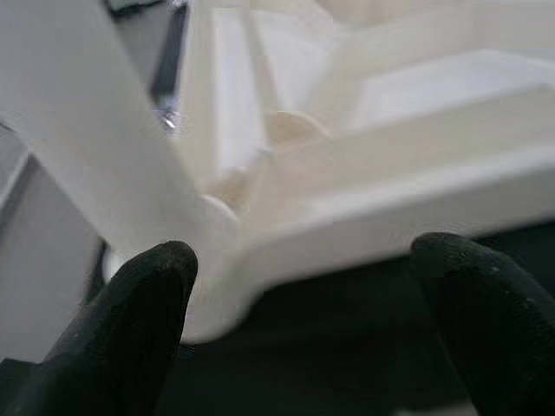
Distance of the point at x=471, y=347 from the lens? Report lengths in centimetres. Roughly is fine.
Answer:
7 centimetres
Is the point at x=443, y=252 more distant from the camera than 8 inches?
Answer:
no
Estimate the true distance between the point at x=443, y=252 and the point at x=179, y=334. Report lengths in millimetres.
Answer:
68 millimetres
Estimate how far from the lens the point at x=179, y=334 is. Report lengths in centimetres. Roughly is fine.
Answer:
9 centimetres
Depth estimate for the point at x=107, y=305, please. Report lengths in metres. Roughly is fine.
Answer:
0.07 metres
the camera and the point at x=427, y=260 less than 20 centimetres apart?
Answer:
yes
